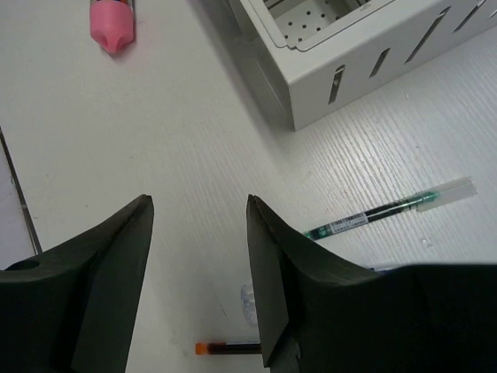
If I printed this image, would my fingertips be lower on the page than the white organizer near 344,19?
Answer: Yep.
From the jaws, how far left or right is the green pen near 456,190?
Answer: Right by 0.197 metres.
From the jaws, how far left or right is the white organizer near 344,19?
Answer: Right by 0.074 metres.
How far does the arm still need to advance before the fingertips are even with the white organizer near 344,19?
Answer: ~0.094 metres.
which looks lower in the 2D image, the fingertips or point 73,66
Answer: The fingertips.
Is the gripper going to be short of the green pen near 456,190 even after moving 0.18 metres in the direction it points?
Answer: Nope.
